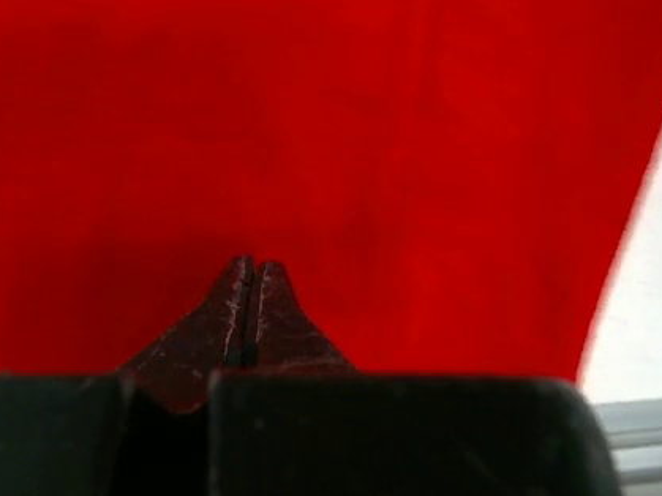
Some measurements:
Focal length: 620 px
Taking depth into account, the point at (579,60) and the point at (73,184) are 14 cm apart.
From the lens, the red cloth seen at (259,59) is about 15 cm away.
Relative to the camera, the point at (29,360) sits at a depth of 17 cm.
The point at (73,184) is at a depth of 16 cm.
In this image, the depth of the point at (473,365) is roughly 20 cm.
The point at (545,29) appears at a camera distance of 16 cm.
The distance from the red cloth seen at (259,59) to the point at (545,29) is 7 cm.
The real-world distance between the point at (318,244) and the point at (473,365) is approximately 6 cm.
